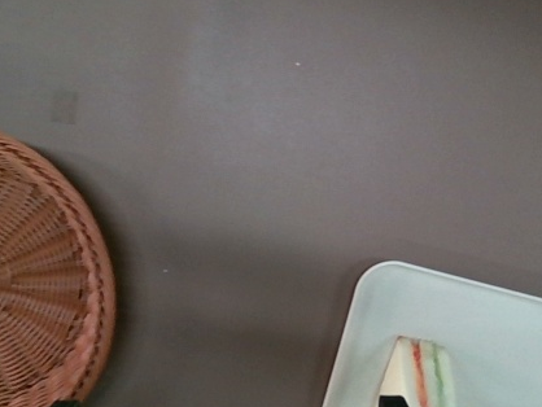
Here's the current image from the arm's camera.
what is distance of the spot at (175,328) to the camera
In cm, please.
about 46.7 cm
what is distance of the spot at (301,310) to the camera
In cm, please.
about 46.3 cm
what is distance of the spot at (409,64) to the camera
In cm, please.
about 45.0 cm
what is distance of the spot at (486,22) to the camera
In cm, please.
about 44.7 cm
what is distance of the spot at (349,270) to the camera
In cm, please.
about 46.0 cm
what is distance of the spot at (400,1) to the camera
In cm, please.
about 44.8 cm
